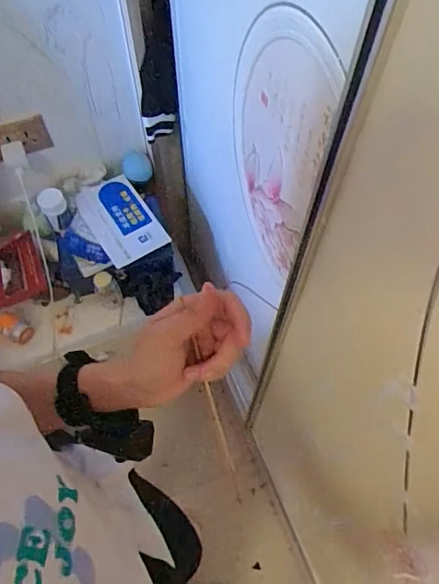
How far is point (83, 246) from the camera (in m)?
0.95
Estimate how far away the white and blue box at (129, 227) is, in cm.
99.3
